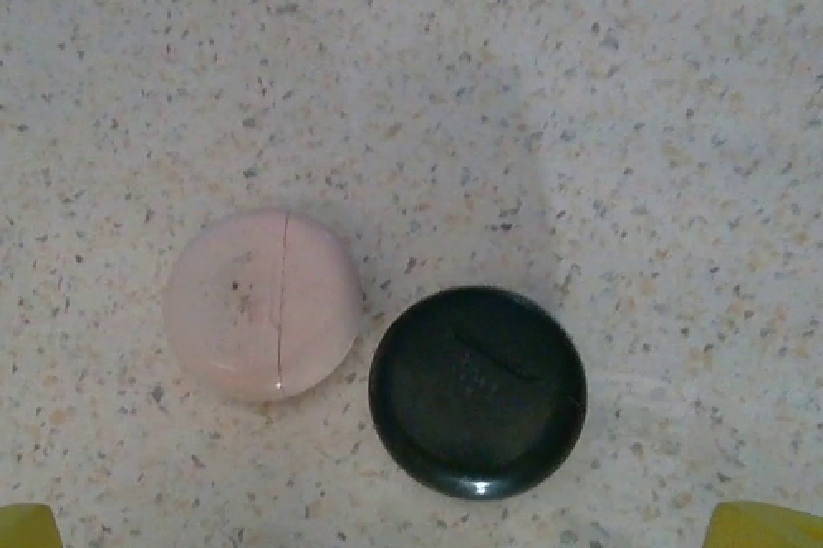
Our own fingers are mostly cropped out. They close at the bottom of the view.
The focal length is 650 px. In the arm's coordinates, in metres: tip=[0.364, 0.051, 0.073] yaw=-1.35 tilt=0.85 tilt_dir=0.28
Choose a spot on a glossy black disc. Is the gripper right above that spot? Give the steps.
Glossy black disc: pixel (479, 391)
Going straight down, the gripper lands at: (398, 545)
Gap right in the image ~ 0.019 m
Gap up in the image ~ 0.031 m
Image right, in the arm's axes = (cos(yaw), sin(yaw)) = (cos(-1.35), sin(-1.35)) = (0.219, -0.976)
Image up, in the arm's axes = (-sin(yaw), cos(yaw)) = (0.976, 0.219)
Move = gap right * image right + gap up * image up = 0.019 * (0.219, -0.976) + 0.031 * (0.976, 0.219) = (0.034, -0.012) m
Goal = tip + move = (0.364, 0.051) + (0.034, -0.012) = (0.398, 0.039) m
Length of the move = sqrt(0.034**2 + (-0.012)**2) = 0.036 m
Lined up (within 0.02 m)? 0.036 >= 0.02, so no
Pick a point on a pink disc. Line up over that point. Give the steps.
Pink disc: pixel (264, 305)
Going straight down, the gripper lands at: (398, 545)
Gap right in the image ~ -0.029 m
Gap up in the image ~ 0.053 m
Image right, in the arm's axes = (cos(yaw), sin(yaw)) = (cos(-1.35), sin(-1.35)) = (0.219, -0.976)
Image up, in the arm's axes = (-sin(yaw), cos(yaw)) = (0.976, 0.219)
Move = gap right * image right + gap up * image up = -0.029 * (0.219, -0.976) + 0.053 * (0.976, 0.219) = (0.045, 0.040) m
Goal = tip + move = (0.364, 0.051) + (0.045, 0.040) = (0.409, 0.091) m
Length of the move = sqrt(0.045**2 + 0.040**2) = 0.060 m
Lined up before the move (within 0.02 m)? 0.060 >= 0.02, so no
